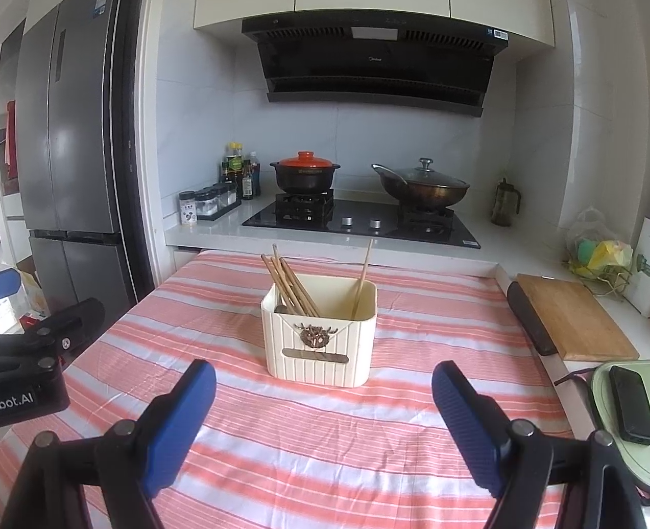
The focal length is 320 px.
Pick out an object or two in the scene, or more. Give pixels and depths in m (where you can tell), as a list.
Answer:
- pink striped cloth (328, 458): 0.335 m
- cream ribbed utensil holder (319, 338): 0.419 m
- single chopstick (363, 279)
- cutting board (578, 320): 0.472 m

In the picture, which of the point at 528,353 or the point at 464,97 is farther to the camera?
the point at 464,97

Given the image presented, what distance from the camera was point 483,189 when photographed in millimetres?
1232

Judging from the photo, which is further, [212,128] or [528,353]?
[212,128]

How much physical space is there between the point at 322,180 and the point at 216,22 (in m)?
0.72

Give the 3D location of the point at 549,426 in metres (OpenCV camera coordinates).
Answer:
(0.348, 0.246, 0.343)

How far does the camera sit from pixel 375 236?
0.92m

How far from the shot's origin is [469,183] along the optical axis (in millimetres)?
1238

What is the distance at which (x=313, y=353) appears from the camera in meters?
0.43

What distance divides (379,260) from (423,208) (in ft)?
0.98

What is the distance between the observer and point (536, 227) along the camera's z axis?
0.92 metres

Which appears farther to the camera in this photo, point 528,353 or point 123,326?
point 123,326

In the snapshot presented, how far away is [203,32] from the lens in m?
0.89

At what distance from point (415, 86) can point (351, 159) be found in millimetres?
428

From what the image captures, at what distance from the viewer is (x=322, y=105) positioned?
1.23 meters

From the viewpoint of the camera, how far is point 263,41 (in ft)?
3.08

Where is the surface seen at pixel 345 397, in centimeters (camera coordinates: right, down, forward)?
(3.0, 19.6, 43.2)

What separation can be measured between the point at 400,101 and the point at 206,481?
50.76 inches
